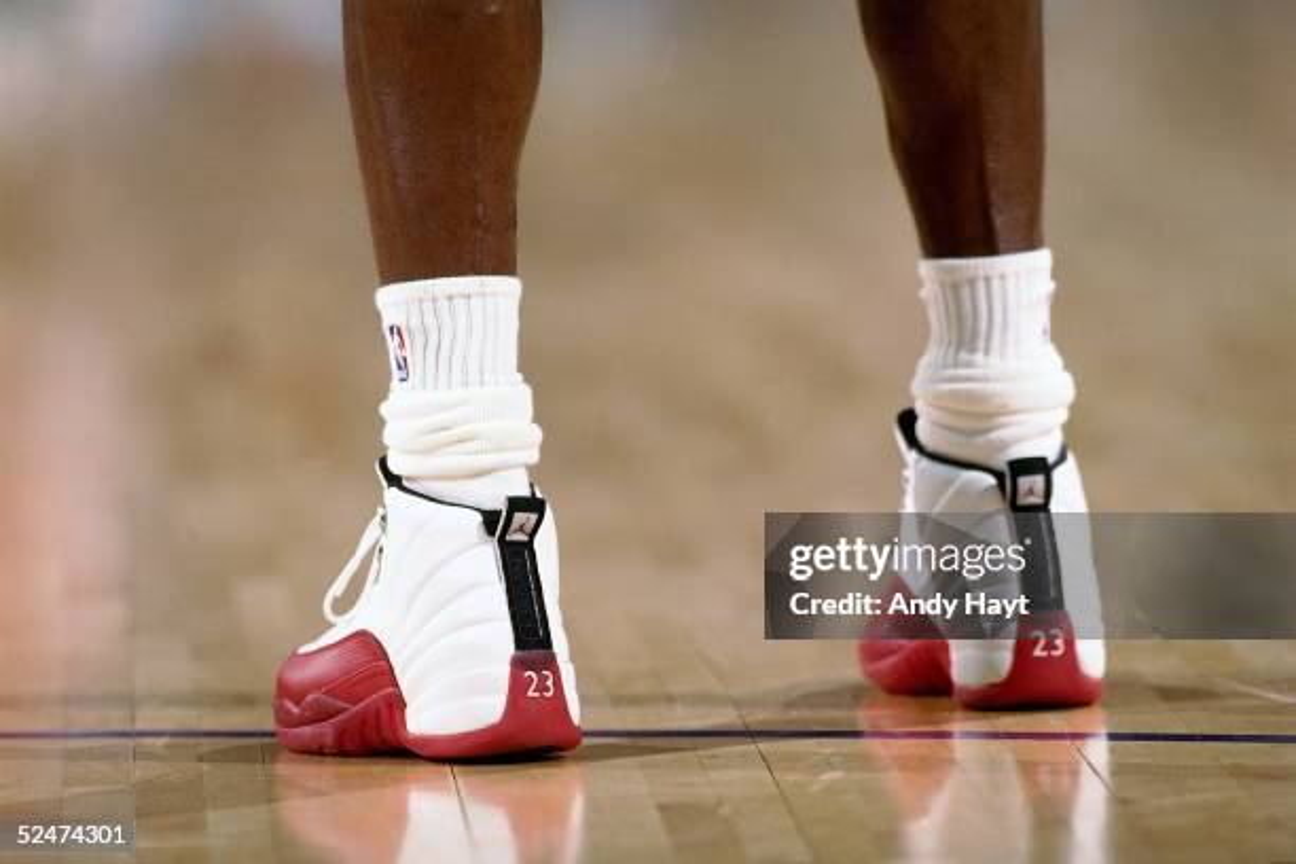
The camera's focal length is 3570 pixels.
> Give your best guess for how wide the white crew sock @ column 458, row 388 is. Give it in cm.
roughly 8.8 centimeters
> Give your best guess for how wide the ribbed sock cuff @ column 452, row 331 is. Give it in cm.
roughly 8.2 centimeters
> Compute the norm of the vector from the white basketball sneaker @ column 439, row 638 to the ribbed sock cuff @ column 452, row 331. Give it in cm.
19.2 centimeters or so.
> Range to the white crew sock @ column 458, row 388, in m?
Depth: 2.220 meters.
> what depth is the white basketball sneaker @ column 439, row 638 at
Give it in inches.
Approximately 87.7 inches.
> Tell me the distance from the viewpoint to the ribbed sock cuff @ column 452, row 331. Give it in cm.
The camera is 221.5 centimeters from the ribbed sock cuff @ column 452, row 331.
